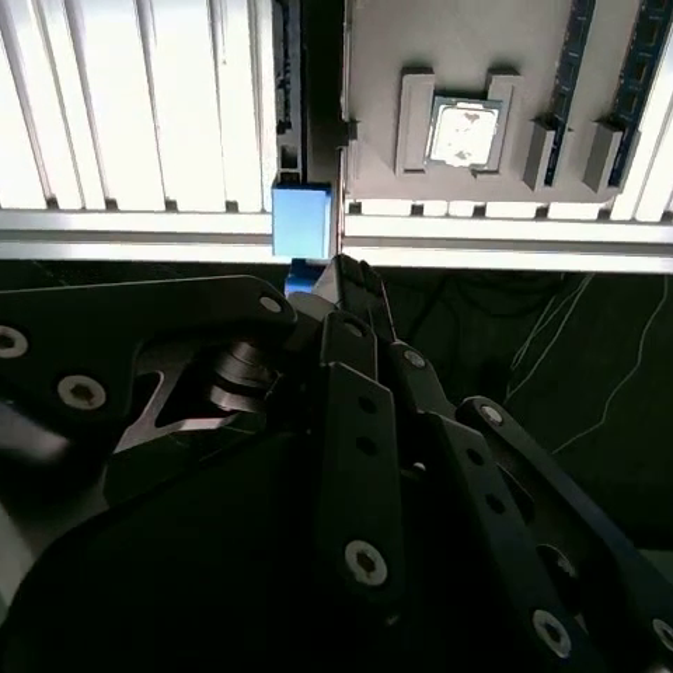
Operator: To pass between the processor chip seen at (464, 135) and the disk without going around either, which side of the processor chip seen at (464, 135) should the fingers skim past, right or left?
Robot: Left
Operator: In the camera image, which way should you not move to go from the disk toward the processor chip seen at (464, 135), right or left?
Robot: Left
